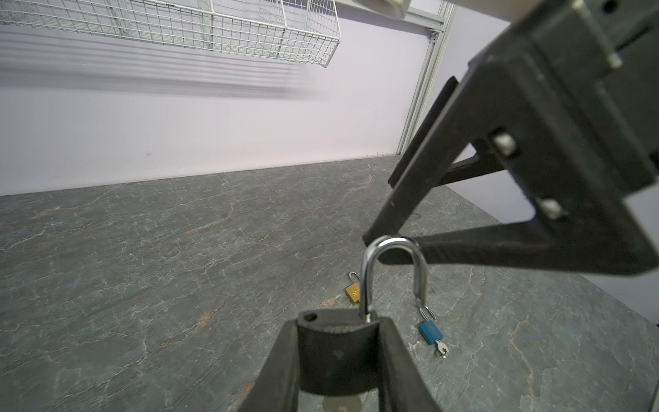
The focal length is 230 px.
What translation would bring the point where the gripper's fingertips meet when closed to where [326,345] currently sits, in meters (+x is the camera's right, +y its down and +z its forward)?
(-0.002, -0.002, -0.010)

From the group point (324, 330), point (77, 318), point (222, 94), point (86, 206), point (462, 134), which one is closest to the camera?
point (462, 134)

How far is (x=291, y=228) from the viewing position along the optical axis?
460mm

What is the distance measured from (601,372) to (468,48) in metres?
0.729

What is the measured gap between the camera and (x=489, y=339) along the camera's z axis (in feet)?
1.110

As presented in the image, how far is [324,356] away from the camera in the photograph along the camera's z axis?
85 mm

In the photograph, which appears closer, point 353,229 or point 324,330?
point 324,330

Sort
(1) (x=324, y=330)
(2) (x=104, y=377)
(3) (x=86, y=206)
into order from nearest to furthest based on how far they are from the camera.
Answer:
(1) (x=324, y=330) → (2) (x=104, y=377) → (3) (x=86, y=206)

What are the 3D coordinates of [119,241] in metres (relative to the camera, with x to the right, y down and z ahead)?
(-0.345, 0.057, 0.372)

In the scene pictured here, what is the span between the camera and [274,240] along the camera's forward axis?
0.426 m

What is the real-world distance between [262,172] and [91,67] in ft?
1.150

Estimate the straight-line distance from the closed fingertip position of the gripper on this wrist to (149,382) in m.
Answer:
0.270

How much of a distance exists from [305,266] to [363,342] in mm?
313

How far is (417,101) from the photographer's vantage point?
0.821m

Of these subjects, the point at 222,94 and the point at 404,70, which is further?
the point at 404,70

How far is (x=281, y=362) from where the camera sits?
0.070 m

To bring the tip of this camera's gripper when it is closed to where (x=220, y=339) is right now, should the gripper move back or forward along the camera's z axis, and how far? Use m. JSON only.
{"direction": "forward", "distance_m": 0.188}

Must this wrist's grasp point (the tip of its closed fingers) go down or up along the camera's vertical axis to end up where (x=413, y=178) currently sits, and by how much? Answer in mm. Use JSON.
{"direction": "up", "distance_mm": 59}

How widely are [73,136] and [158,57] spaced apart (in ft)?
0.698

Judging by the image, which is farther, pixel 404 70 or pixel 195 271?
pixel 404 70

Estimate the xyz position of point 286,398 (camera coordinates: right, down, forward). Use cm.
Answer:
(-1.3, 5.1, 6.4)

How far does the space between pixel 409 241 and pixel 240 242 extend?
14.85 inches

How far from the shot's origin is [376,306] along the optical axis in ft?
1.152

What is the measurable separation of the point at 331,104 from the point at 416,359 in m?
0.610

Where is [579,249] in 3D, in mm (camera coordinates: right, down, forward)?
(66, 12, 62)

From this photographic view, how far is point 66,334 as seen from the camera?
262 millimetres

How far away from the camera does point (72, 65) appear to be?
40.3cm
